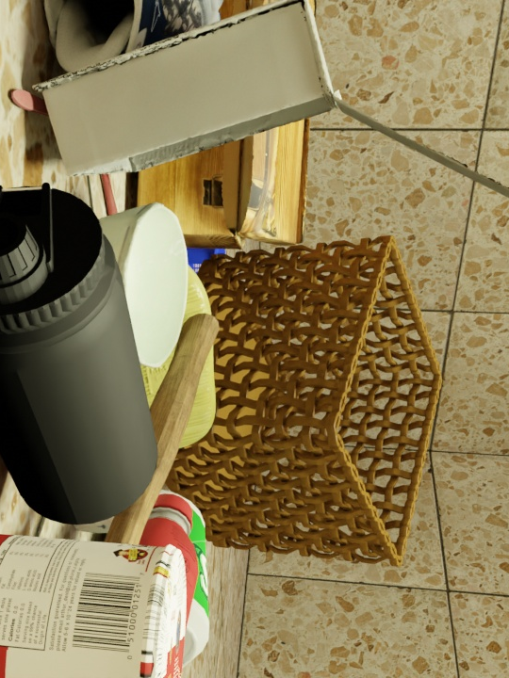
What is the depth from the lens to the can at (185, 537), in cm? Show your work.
Opposite edges: (176, 492), (184, 665)
Actual size parallel to the image plane ~ 14.3 cm
Apparent size = sqrt((184 - 176)**2 + (665 - 492)**2) = 173 px
Focal length ~ 860 px
Depth = focal length * actual size / apparent size = 860 * 14.3 / 173 = 71.1 cm
